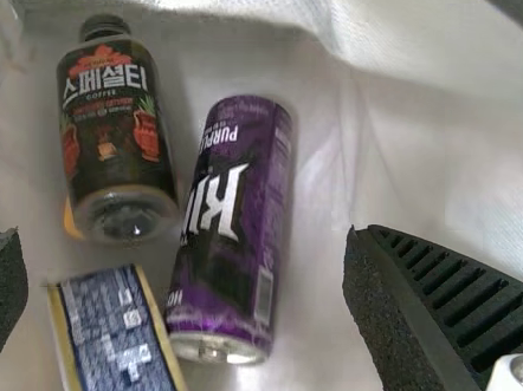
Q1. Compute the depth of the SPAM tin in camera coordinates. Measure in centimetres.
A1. 20.9

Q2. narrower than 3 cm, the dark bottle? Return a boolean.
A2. False

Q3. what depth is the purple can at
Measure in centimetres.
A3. 23.8

